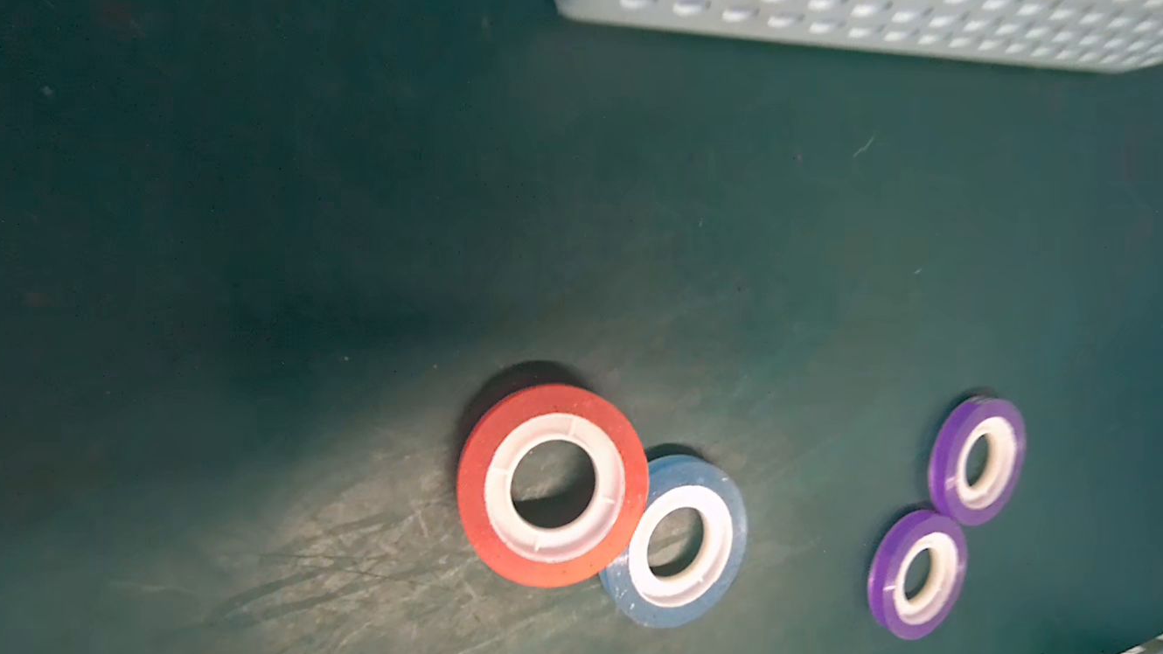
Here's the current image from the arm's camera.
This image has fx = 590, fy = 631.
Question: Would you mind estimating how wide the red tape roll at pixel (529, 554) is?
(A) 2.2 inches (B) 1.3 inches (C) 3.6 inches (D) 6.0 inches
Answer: A

